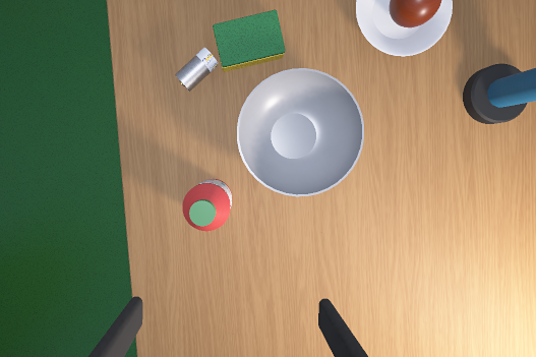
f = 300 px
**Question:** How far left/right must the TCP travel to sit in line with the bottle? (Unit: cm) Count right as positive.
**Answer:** -3.0

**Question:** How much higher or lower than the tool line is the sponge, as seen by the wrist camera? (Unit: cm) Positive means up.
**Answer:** +24.4

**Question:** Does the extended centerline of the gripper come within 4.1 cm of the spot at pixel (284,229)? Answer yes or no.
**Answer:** no

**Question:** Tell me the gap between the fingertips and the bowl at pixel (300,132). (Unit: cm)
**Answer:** 38.2

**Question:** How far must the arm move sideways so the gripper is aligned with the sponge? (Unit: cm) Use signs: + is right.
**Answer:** +2.5

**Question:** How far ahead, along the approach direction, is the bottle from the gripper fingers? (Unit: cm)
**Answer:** 21.6

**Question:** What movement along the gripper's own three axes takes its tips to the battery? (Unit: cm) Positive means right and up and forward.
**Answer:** (-5.4, +20.2, +32.3)

